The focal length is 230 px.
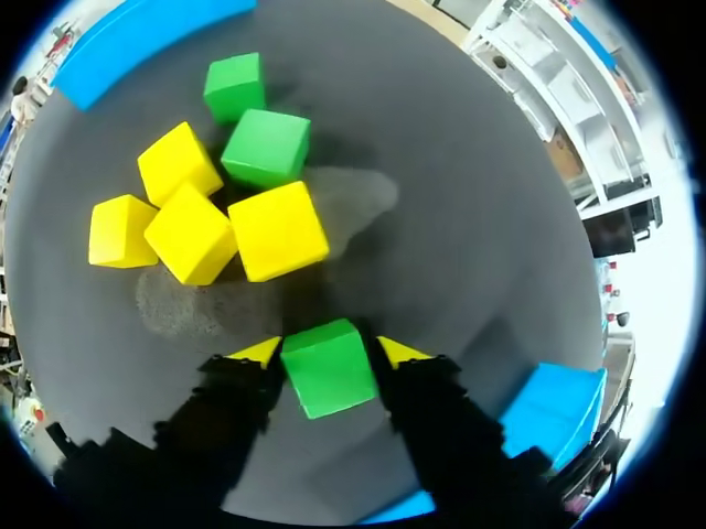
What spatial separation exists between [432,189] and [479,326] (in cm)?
8.2

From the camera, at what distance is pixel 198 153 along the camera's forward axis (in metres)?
0.076

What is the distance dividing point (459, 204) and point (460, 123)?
65mm

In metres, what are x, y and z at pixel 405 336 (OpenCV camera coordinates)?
(0.032, 0.039, 0.106)

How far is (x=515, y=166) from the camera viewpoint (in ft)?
0.426

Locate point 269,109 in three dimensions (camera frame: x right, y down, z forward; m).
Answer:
(-0.040, -0.085, 0.110)

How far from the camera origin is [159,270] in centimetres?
9.4

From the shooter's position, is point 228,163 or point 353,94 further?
point 353,94

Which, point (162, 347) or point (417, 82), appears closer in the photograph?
point (162, 347)

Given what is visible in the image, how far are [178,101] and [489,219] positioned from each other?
219 mm

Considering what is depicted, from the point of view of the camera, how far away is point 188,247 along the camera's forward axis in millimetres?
71

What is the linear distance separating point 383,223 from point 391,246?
12mm

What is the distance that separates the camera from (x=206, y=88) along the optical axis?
0.080 metres

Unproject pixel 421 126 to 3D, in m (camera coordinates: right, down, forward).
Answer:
(0.051, -0.081, 0.121)

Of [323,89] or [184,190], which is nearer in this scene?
[184,190]

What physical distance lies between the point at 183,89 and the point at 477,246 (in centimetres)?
22.1

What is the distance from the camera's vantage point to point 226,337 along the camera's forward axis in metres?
0.095

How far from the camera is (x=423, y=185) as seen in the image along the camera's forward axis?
116 millimetres

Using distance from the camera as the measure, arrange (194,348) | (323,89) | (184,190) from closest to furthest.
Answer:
(184,190) → (194,348) → (323,89)

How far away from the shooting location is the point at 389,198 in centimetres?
11.2

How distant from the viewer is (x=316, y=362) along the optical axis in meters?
0.073

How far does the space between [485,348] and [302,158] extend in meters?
0.144

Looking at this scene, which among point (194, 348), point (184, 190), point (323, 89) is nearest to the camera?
point (184, 190)
